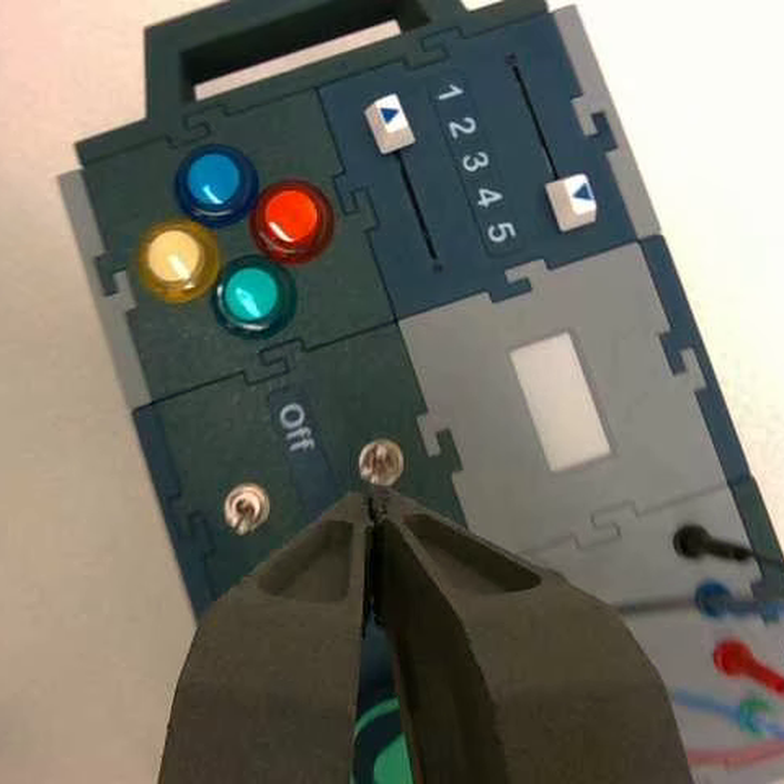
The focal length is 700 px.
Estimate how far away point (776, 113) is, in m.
0.358
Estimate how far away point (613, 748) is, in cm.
6.9
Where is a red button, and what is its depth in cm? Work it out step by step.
Pixel: (291, 216)
Edges: (263, 193), (322, 252)
Size in the image = sqrt((322 - 263)**2 + (252 - 193)**2) = 83 px
Real size ~ 3.2 cm
Depth = focal length * real size / size in the image = 700 * 3.2 / 83 = 27.0 cm
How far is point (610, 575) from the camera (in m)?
0.262
